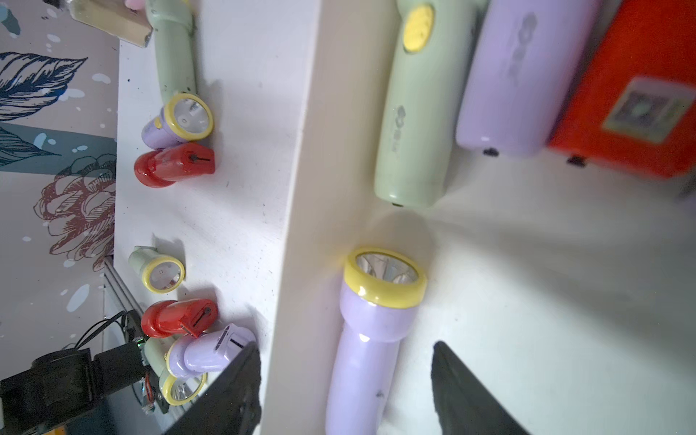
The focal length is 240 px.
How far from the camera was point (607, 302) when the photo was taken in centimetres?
10.4

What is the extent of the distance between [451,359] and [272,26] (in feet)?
0.877

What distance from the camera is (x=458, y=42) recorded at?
10.4 cm

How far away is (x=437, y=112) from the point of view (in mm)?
109

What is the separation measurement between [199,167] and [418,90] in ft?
0.835

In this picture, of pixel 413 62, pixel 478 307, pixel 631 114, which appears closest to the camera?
pixel 631 114

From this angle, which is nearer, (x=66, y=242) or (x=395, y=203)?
(x=395, y=203)

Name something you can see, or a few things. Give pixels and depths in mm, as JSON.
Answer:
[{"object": "lilac flashlight", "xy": [361, 339], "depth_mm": 135}]

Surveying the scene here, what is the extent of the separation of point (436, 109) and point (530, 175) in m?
0.056

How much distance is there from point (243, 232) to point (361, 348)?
180mm

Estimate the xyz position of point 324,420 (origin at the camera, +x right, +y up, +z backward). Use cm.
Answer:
(-1.5, -13.1, -16.8)

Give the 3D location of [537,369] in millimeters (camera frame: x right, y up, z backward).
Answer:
(92, -69, -117)

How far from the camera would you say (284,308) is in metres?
0.116

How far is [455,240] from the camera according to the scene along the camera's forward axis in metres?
0.138

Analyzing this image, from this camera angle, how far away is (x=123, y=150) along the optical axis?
1.597ft

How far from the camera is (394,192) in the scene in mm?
123

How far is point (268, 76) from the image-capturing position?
0.745 feet

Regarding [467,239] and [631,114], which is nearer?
[631,114]
